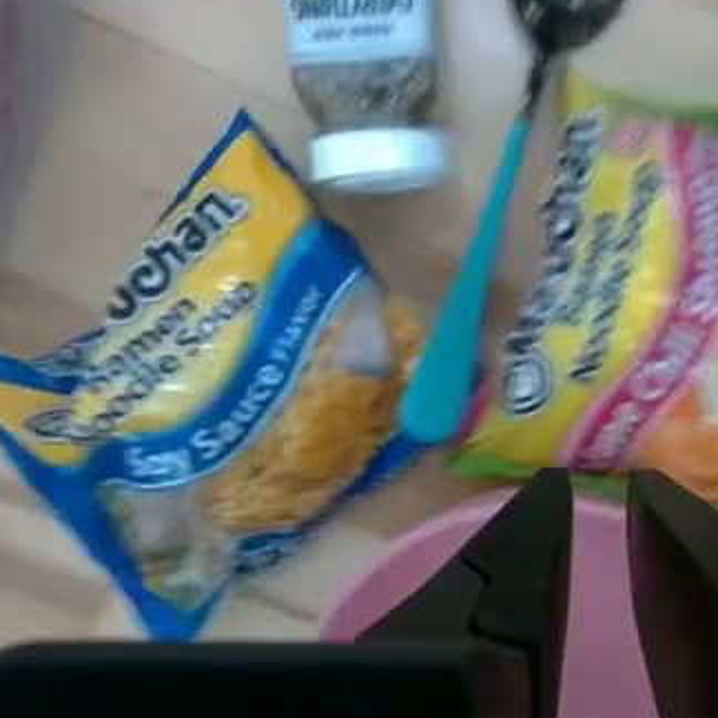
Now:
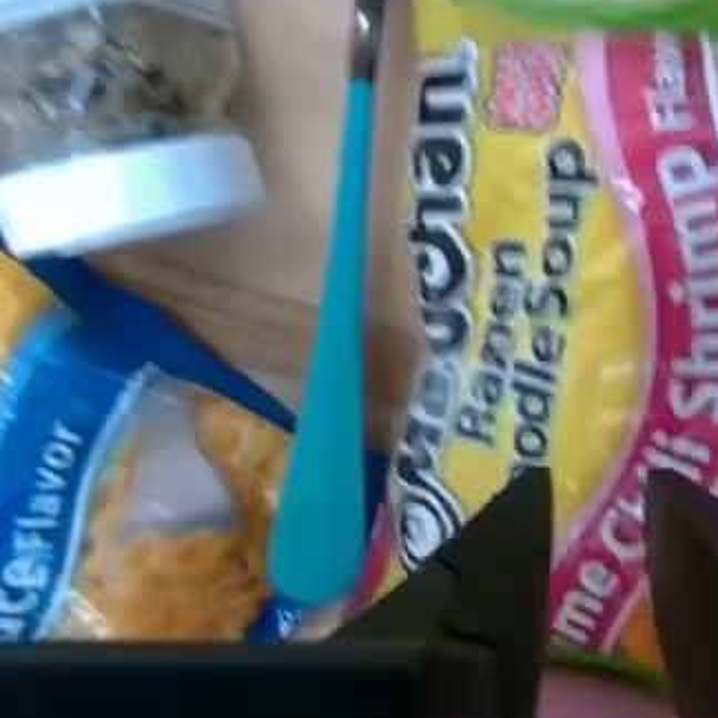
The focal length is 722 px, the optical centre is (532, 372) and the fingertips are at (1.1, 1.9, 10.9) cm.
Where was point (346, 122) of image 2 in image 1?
[507, 146]
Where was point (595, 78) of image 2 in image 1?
[665, 136]
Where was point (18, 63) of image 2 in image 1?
[360, 77]
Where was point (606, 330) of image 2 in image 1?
[656, 261]
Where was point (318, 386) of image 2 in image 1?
[453, 301]
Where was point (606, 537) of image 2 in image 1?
[639, 382]
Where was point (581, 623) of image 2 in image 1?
[613, 442]
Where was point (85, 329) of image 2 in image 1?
[331, 234]
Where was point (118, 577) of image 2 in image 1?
[316, 393]
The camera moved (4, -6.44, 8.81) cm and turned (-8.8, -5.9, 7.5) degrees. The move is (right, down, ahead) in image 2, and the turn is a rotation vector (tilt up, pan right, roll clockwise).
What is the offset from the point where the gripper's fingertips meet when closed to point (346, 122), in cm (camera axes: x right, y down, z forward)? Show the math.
Match in image 1: (507, 146)
Lens distortion: small
Without the rotation = (507, 146) rotated by (8.8, 5.9, -7.5) degrees = (543, 18)
Disparity in x = 543 − 346 = 197 px
Pixels from centre = 543 − 532 = 11 px
Depth = (focal length × move right − pixels from centre × move ahead) / disparity = (722 × 4 − 11 × 8.81) / 197 = (2888 − 96.91) / 197 = 2791.09 / 197 = 14.2 cm
Right of the camera = (x − centre x) × depth / focal length = (346 − 532) × 14.2 / 722 = -3.7 cm
Down from the camera = (y − centre y) × depth / focal length = (122 − 372) × 14.2 / 722 = -4.9 cm
Offset = (right, down, depth) − fingertips = (-3.7, -4.9, 14.2) − (1.1, 1.9, 10.9) = (-4.8, -6.8, 3.3) cm
Between the fingers? no
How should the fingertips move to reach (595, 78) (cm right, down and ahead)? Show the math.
Match in image 1: (665, 136)
Lens distortion: small
Without the rotation = (665, 136) rotated by (8.8, 5.9, -7.5) degrees = (713, -24)
Disparity in x = 713 − 595 = 118 px
Pixels from centre = 713 − 532 = 181 px
Depth = (focal length × move right − pixels from centre × move ahead) / disparity = (722 × 4 − 181 × 8.81) / 118 = (2888 − 1594.61) / 118 = 1293.39 / 118 = 11.0 cm
Right of the camera = (x − centre x) × depth / focal length = (595 − 532) × 11.0 / 722 = 1.0 cm
Down from the camera = (y − centre y) × depth / focal length = (78 − 372) × 11.0 / 722 = -4.5 cm
Offset = (right, down, depth) − fingertips = (1.0, -4.5, 11.0) − (1.1, 1.9, 10.9) = (-0.1, -6.4, 0.1) cm
Between the fingers? no
